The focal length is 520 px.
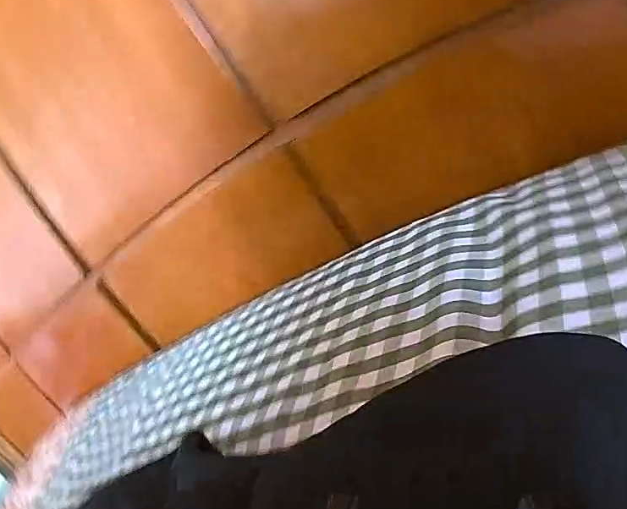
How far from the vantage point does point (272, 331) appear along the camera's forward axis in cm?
50.0

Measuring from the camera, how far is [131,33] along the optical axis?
54.5cm

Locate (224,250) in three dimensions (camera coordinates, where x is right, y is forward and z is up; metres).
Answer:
(-0.113, 0.659, 0.007)

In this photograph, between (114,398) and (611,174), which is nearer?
(611,174)

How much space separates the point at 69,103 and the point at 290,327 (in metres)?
0.43

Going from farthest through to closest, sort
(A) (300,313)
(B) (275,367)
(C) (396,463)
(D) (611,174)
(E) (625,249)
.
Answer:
(A) (300,313)
(B) (275,367)
(D) (611,174)
(E) (625,249)
(C) (396,463)

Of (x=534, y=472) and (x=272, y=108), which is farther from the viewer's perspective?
(x=272, y=108)

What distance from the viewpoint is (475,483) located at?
0.545 ft

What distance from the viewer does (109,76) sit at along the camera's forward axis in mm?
581

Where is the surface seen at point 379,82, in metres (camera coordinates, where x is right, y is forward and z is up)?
(0.057, 0.498, 0.172)

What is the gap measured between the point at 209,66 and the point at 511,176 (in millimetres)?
342

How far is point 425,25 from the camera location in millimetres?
457

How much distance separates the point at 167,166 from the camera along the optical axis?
24.41 inches

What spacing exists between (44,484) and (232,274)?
412mm

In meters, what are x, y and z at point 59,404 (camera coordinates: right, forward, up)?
(-0.551, 0.981, -0.278)

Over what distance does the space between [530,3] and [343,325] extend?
1.103 ft

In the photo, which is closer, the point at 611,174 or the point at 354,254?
the point at 611,174

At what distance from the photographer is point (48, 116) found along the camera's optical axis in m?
0.63

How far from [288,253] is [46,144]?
38.7 centimetres

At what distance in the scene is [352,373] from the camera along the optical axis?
13.35 inches

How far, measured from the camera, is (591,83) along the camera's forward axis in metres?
0.43

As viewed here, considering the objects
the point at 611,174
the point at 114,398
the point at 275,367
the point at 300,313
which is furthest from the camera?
the point at 114,398

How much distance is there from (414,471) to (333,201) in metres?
0.42
